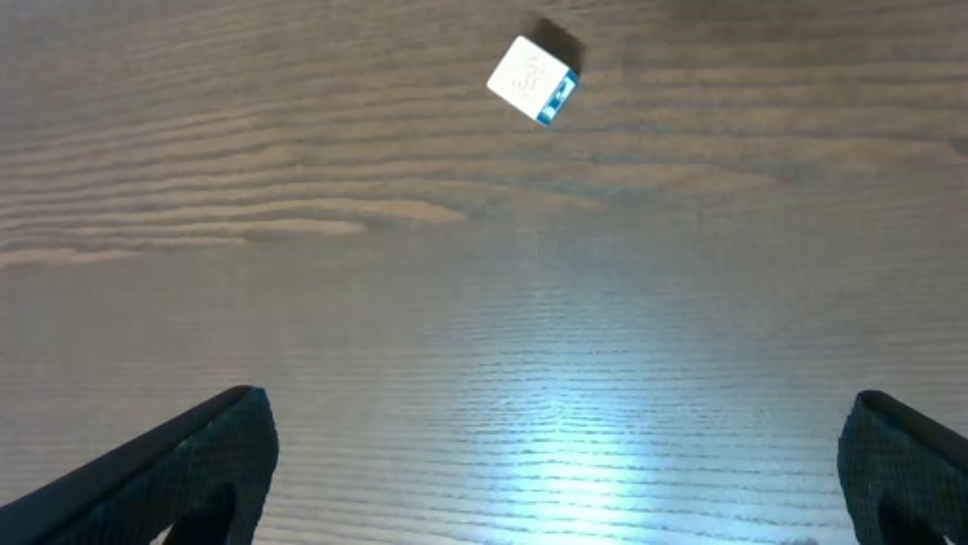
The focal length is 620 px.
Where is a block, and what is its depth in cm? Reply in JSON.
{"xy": [532, 80], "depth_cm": 29.6}
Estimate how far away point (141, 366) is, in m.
0.380
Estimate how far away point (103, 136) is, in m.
0.386
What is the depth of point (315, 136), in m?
0.355
